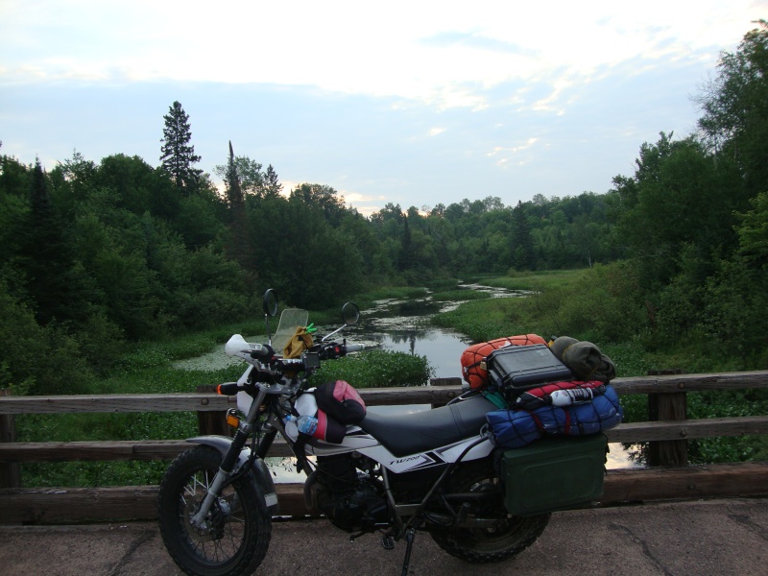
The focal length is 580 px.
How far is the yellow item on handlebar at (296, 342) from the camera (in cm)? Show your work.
Edge pixels: (307, 327), (285, 358)
Actual size ≈ 18.7 cm
Apparent size = √((307 − 285)² + (358 − 327)²) = 38 px
Distance from the camera = focal length × actual size / apparent size = 580 × 18.7 / 38 = 285.4 cm
